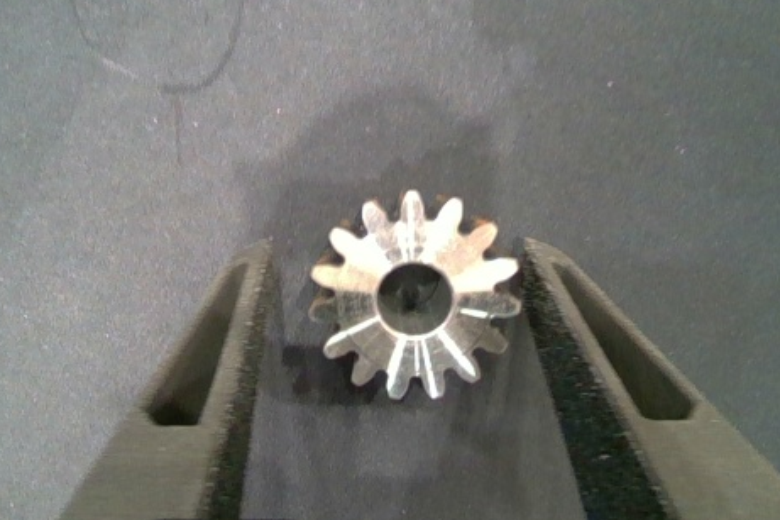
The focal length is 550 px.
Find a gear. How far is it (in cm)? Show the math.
Location: (413, 305)
Endpoints: (411, 192), (419, 378)
Size in the image = √((419 − 411)² + (378 − 192)²) = 186 px
Actual size ≈ 3.6 cm
Depth = focal length × actual size / size in the image = 550 × 3.6 / 186 = 10.6 cm
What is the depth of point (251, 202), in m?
0.132
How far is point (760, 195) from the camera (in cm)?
12.4
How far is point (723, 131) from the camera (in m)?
0.122
